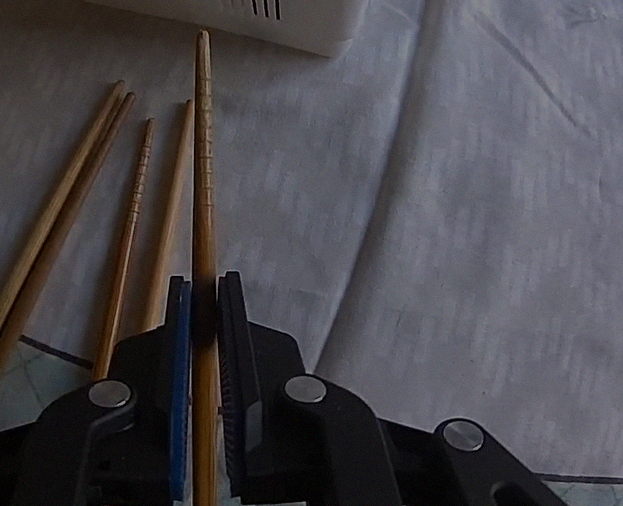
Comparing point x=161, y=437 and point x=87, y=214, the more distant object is point x=87, y=214.
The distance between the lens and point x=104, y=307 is 181 mm.
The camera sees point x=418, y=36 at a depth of 206 mm.
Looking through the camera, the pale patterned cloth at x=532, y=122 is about 201 mm away.
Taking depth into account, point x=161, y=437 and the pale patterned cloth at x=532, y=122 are 191 mm apart.
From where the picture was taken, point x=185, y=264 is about 186 mm away.
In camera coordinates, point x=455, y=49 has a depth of 205 mm.
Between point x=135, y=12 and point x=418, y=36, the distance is 128 mm.
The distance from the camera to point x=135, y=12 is 203 mm.
